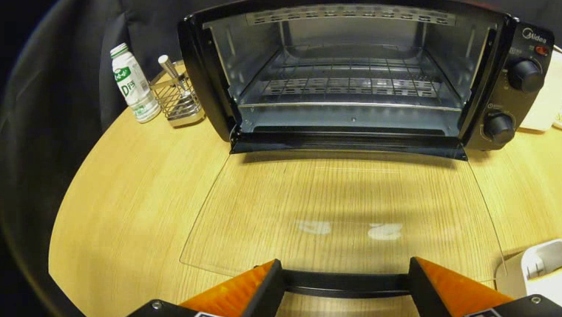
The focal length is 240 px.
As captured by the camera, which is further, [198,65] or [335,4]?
[198,65]

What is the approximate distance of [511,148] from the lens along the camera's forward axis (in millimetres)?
219

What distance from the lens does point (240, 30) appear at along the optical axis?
0.742 ft

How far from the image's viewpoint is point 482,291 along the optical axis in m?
0.068

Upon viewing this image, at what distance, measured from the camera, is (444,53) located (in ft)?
0.701

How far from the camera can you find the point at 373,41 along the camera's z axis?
13.21 inches

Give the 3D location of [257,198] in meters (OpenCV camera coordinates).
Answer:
(-0.025, 0.045, 0.243)

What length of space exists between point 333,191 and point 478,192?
16.0cm

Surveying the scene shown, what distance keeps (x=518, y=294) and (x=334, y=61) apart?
39.9cm

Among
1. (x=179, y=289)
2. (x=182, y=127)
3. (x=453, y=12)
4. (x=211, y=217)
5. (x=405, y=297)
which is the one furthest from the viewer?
(x=182, y=127)

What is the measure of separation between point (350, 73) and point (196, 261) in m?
0.317

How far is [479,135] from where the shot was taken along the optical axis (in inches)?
6.88

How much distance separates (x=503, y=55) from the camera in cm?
11.0

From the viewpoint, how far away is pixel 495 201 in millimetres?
177

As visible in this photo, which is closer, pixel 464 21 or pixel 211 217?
pixel 464 21

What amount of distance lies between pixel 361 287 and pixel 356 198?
0.335 feet

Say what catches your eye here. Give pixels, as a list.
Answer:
- door handle (347, 284)
- wooden table (121, 217)
- small white holder (546, 259)
- wire caddy (178, 98)

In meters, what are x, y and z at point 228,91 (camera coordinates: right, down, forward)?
(-0.056, -0.076, 0.234)
